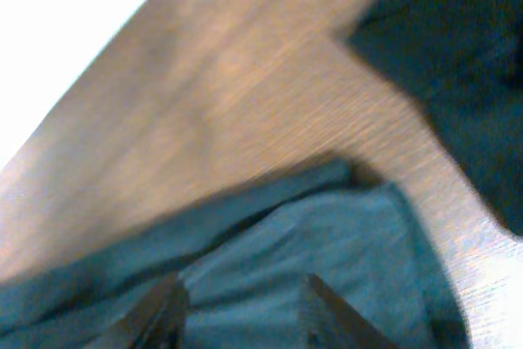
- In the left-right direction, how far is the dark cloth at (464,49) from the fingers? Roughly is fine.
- 14 centimetres to the right.
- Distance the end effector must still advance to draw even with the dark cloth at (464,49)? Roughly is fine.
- 14 centimetres.
